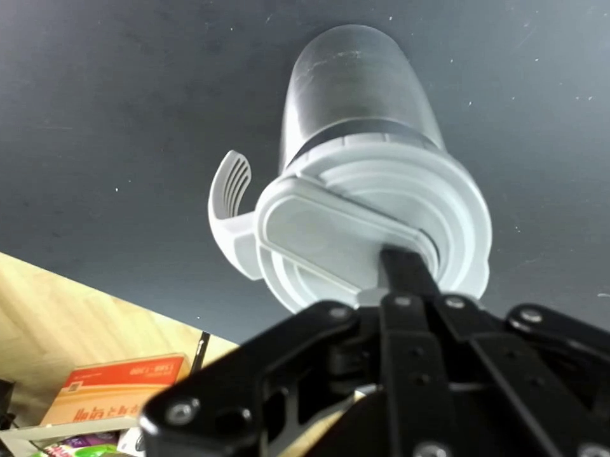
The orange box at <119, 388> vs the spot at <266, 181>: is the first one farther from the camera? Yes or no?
yes
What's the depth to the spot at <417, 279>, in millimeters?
143 millimeters
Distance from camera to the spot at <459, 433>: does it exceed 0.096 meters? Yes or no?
no
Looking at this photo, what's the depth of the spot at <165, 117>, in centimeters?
39.9 centimeters
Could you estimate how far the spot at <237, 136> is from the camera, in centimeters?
40.5 centimeters
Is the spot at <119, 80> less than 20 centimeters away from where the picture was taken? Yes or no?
no
